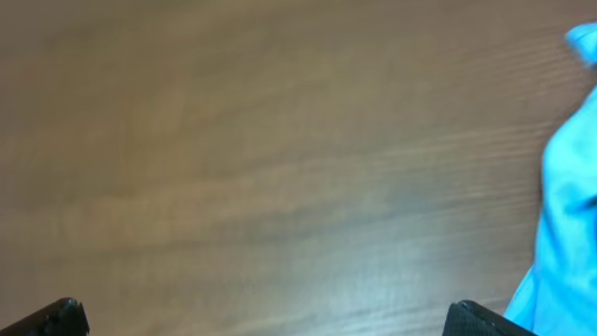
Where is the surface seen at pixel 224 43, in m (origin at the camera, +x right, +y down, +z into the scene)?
(-0.111, -0.187, 0.575)

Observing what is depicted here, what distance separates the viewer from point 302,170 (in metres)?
0.431

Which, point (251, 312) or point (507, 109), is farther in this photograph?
point (507, 109)

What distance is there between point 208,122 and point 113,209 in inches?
6.43

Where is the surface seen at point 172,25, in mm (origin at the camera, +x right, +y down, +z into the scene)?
(-211, -238, 633)

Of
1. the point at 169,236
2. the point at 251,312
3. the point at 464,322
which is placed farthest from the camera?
the point at 169,236

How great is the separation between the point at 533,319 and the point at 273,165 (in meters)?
0.277

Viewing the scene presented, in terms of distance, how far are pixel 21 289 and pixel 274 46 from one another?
1.482 ft

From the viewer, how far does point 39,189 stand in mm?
513

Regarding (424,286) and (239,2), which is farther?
(239,2)

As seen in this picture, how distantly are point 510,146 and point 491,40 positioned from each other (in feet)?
0.471

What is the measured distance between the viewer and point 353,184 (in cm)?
40.8

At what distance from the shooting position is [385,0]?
0.540 metres

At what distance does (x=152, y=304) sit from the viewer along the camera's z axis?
38.8cm

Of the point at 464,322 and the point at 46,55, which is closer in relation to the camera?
the point at 464,322

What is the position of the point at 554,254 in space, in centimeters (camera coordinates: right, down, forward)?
(20.5, 7.0, 32.5)

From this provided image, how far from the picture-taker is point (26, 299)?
1.393 ft

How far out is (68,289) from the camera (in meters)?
0.420

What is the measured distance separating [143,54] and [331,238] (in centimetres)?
44.6

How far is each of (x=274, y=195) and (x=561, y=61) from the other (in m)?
0.332

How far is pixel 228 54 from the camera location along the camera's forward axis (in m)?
0.561

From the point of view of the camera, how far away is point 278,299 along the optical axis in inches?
14.33

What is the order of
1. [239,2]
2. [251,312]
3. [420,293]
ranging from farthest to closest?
1. [239,2]
2. [251,312]
3. [420,293]
